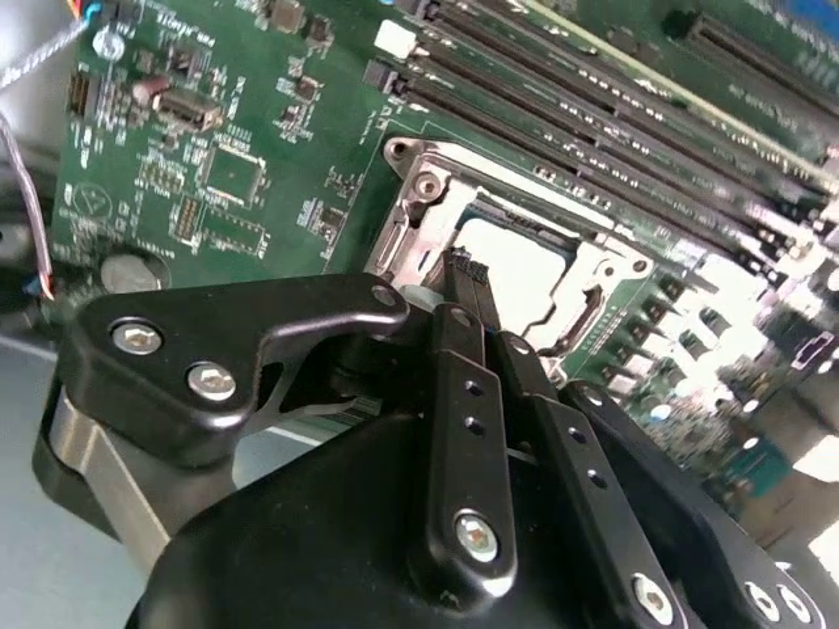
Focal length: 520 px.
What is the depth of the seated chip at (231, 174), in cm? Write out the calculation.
Actual span ≈ 1.7 cm
Endpoints: (206, 164), (258, 185)
Span in the image = √((258 − 206)² + (185 − 164)²) = 56 px
Distance = focal length × actual span / span in the image = 520 × 1.7 / 56 = 15.8 cm
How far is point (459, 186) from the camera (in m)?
0.162
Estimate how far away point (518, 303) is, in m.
0.183
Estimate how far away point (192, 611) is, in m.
0.050
